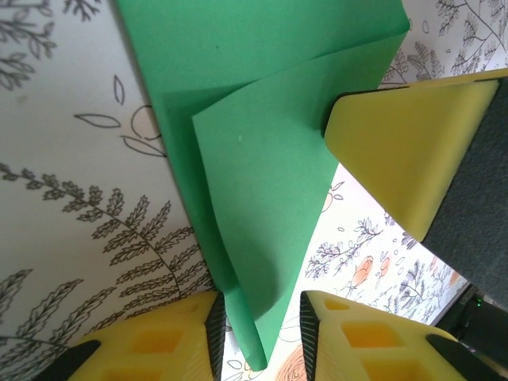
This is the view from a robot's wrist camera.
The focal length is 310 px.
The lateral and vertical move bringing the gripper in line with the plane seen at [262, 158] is 0.0 in left and 1.7 in up.
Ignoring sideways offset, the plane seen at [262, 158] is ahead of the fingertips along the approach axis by 0.4 in.
